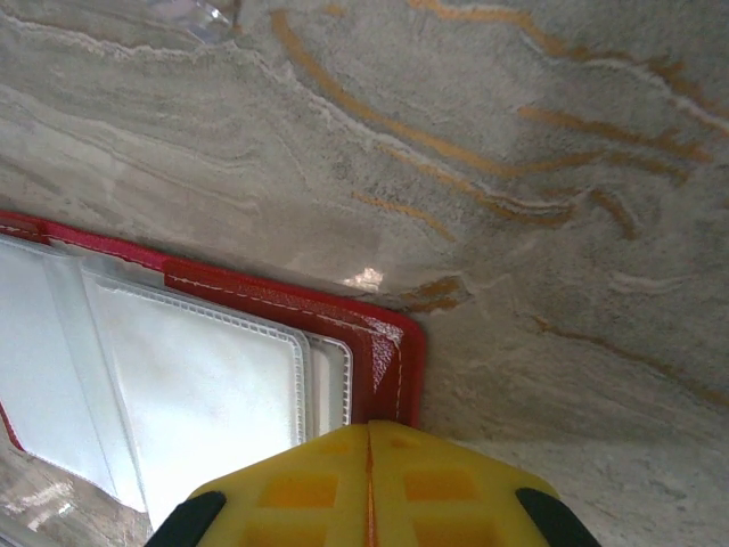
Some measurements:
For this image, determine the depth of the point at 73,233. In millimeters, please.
110 mm
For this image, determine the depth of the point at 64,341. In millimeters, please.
122 mm
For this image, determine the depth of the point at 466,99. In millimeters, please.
61 mm
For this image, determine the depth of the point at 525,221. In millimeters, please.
64 mm
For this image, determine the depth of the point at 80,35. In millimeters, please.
84 mm
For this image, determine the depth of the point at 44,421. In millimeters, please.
148 mm
